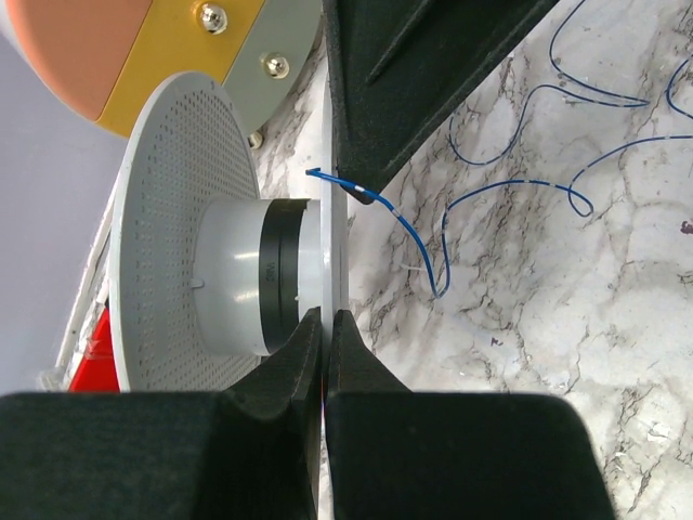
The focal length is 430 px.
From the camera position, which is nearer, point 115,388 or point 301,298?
point 301,298

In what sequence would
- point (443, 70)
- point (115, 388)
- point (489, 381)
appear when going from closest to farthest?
point (443, 70) → point (489, 381) → point (115, 388)

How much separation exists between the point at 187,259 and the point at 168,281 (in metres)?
0.02

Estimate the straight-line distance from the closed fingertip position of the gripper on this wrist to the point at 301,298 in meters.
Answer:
0.02

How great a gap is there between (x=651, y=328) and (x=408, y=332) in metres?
0.18

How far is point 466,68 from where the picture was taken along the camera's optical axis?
4.50 inches

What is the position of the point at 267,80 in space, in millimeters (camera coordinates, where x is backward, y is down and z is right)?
(-395, -172, -77)

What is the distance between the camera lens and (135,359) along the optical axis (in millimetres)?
132

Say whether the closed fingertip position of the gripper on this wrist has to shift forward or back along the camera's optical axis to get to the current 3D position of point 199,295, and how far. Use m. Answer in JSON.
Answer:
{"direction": "forward", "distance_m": 0.021}

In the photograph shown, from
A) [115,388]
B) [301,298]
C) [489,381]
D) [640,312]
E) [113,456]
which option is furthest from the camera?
[115,388]

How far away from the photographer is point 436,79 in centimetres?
11.6

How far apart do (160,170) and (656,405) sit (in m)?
0.34

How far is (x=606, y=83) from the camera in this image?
0.31 meters

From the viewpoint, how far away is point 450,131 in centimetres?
36.5

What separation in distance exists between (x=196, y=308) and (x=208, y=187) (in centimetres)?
5.1

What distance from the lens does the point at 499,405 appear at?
0.108ft

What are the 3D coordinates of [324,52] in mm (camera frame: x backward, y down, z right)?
(-430, -216, -26)

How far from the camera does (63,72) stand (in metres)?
0.28

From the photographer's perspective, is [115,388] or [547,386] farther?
[115,388]

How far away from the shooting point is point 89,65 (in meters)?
0.29

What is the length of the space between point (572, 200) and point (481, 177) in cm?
7.2

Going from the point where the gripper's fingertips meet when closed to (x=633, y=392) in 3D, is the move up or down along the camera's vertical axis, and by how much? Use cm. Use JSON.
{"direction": "down", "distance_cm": 7.1}

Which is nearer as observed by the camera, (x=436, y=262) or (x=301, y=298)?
(x=301, y=298)

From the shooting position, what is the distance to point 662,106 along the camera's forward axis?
0.968ft

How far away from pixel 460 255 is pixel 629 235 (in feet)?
0.40

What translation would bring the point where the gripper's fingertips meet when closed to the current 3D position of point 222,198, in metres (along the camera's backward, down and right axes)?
(-0.039, -0.048, -0.050)

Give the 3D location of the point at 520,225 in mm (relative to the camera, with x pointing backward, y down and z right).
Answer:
(-337, -31, 135)
